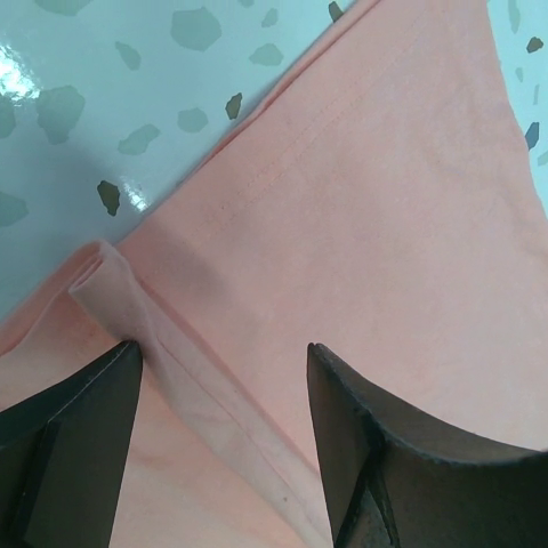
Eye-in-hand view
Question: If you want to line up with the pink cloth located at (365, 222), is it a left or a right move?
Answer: Right.

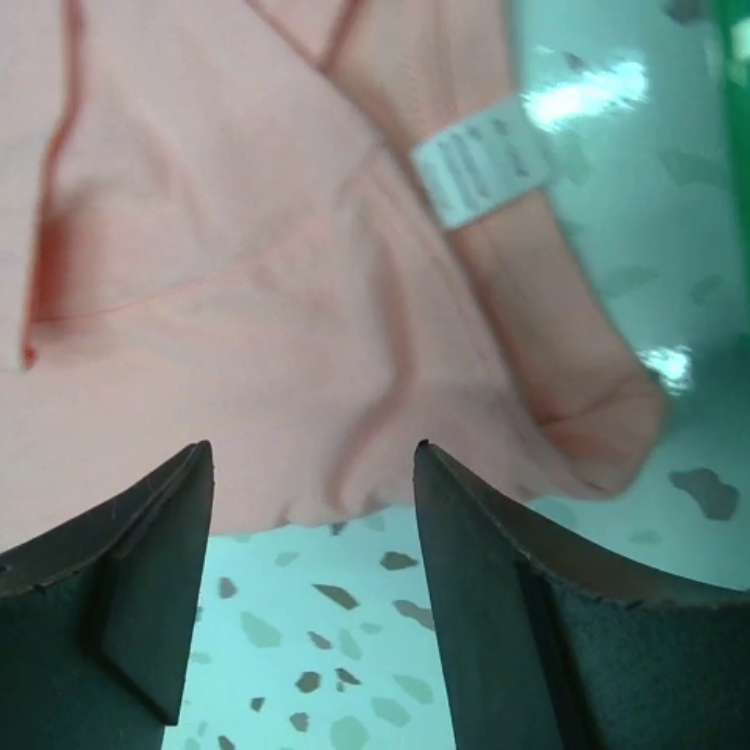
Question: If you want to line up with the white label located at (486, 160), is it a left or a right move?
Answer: Right.

